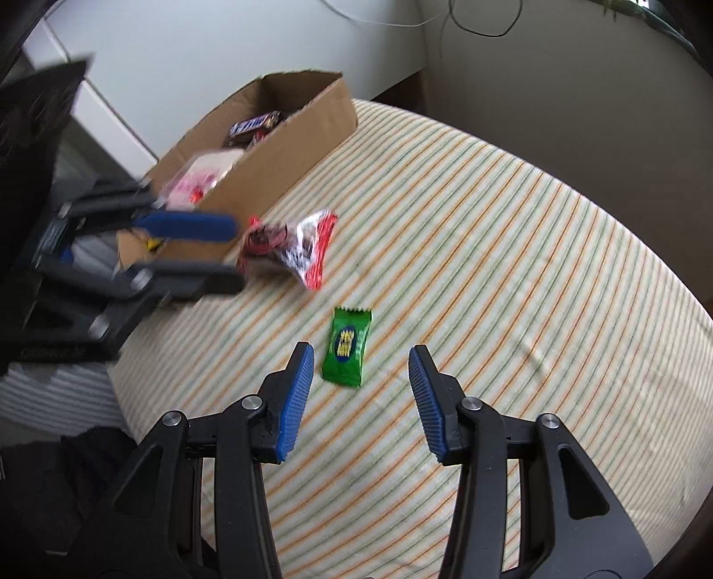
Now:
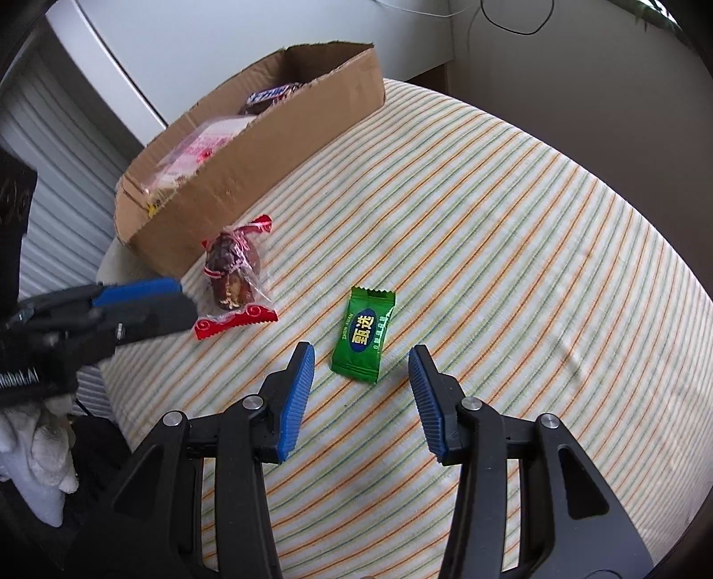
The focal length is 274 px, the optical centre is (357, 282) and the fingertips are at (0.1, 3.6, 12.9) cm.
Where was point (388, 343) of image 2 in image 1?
[367, 353]
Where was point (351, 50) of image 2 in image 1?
[323, 79]
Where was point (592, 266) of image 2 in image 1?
[552, 270]
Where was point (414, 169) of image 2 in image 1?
[386, 193]
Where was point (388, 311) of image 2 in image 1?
[366, 325]
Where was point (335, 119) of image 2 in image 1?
[312, 150]
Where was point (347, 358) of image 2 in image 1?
[334, 368]
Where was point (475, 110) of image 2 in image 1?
[442, 127]
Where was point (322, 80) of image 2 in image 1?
[297, 116]
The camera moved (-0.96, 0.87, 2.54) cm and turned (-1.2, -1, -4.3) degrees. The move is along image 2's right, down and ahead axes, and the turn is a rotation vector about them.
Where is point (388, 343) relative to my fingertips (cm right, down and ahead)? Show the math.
Match in image 1: (367, 353)
Lens distortion: small
With the camera's turn undone = (367, 353) rotated by (1.2, 1, 4.3) degrees = (367, 348)
Shift in x = 367 - 388 = -21 px
Pixels from centre = 367 - 357 = 10 px
Depth = (focal length * move right - pixels from centre * move ahead) / shift = (274 * (-0.96) - 10 * 2.54) / (-21) = (-263.04 - 25.4) / (-21) = -288.44 / (-21) = 13.7 cm
Right of the camera = (x - centre x) * depth / focal length = (388 - 357) * 13.7 / 274 = 1.6 cm
Down from the camera = (y - centre y) * depth / focal length = (343 - 282) * 13.7 / 274 = 3.0 cm
Offset = (right, down, depth) - fingertips = (1.6, 3.0, 13.7) - (0.1, 3.6, 12.9) = (1.5, -0.6, 0.8) cm
Between the fingers? maybe
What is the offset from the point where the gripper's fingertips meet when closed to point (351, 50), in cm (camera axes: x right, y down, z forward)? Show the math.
Match in image 1: (323, 79)
Lens distortion: too large to triangulate
Estimated depth: about 19.3 cm
Right of the camera: about -0.6 cm
Down from the camera: about -22.4 cm
Offset = (right, down, depth) - fingertips = (-0.6, -22.4, 19.3) - (0.1, 3.6, 12.9) = (-0.7, -26.0, 6.4) cm
Between the fingers? no
